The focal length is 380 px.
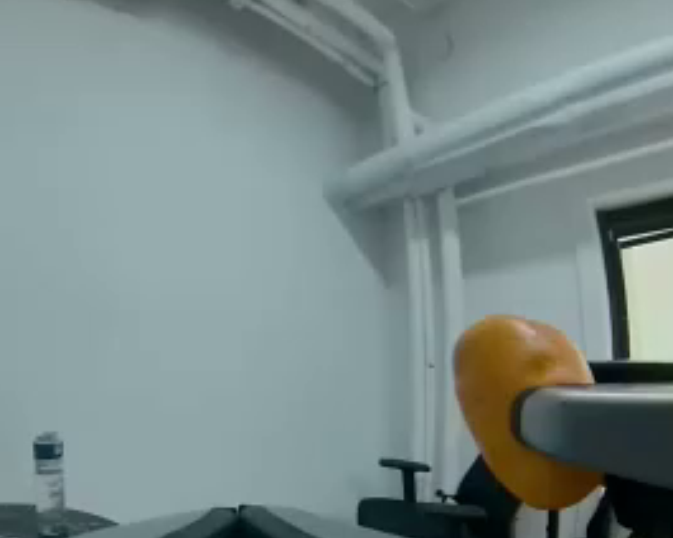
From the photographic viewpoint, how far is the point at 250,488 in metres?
1.426

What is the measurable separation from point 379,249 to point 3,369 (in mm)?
2019

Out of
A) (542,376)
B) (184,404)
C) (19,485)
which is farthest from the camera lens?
(184,404)

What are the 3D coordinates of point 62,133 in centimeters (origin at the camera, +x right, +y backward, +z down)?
(-95.8, -113.4, -52.8)

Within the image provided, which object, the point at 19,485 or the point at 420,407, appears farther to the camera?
the point at 420,407

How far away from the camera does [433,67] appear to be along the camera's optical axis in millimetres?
2124

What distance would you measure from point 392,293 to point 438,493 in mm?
1130

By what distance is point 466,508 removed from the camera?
3.969 feet

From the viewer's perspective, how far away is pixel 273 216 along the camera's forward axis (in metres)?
1.796

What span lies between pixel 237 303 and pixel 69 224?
2.420 ft

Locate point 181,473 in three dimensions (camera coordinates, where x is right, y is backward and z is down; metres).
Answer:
(-0.554, -1.225, 0.769)

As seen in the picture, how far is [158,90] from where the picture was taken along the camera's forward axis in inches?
57.68

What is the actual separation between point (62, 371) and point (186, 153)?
1.009m

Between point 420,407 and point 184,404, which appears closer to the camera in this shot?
point 184,404

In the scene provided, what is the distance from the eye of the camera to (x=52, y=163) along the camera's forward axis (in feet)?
3.585

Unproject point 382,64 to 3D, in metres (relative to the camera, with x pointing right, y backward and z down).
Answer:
(0.293, -2.132, -1.161)

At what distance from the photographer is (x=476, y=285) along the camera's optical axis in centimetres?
199.5

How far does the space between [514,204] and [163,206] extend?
1663 millimetres

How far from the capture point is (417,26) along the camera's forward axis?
2.224m

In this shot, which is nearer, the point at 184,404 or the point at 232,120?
the point at 184,404

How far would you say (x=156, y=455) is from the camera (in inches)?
46.11

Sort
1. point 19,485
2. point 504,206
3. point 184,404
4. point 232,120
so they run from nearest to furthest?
1. point 19,485
2. point 184,404
3. point 232,120
4. point 504,206

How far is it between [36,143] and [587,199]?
90.69 inches
